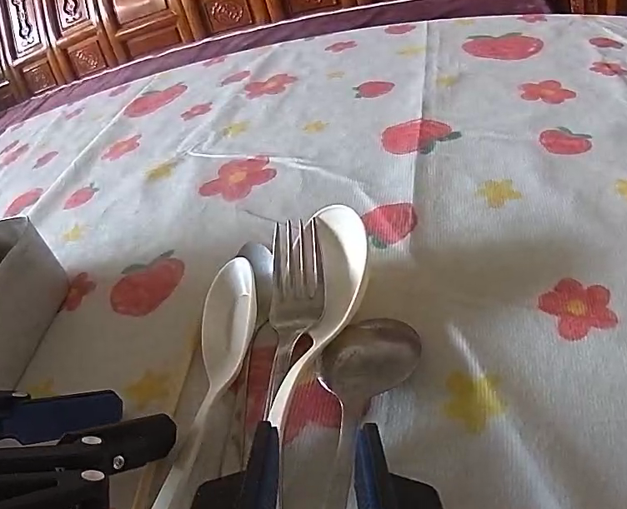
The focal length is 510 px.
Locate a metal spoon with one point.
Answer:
(349, 420)

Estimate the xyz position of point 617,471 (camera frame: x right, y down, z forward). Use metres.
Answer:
(0.106, 0.072, 0.144)

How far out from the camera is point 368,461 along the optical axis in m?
0.103

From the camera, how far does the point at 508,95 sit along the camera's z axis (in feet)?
1.188

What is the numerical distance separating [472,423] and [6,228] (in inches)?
12.40

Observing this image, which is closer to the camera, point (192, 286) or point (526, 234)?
point (526, 234)

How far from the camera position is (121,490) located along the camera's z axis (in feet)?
0.622

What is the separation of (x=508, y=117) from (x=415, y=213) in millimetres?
125

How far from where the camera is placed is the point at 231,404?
0.695ft

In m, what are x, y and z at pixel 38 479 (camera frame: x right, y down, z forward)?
(-0.074, 0.058, 0.113)

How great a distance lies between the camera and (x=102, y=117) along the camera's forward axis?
1.923 ft

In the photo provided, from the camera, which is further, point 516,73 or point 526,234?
point 516,73

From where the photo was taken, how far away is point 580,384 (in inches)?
6.86

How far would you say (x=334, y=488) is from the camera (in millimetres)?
169

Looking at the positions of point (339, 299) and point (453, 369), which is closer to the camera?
point (453, 369)

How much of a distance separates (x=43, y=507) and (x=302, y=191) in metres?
0.250

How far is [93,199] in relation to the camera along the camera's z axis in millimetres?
408

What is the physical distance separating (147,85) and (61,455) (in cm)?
59.4

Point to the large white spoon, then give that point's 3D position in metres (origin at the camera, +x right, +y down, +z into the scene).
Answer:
[312,353], at (-0.001, 0.039, 0.199)
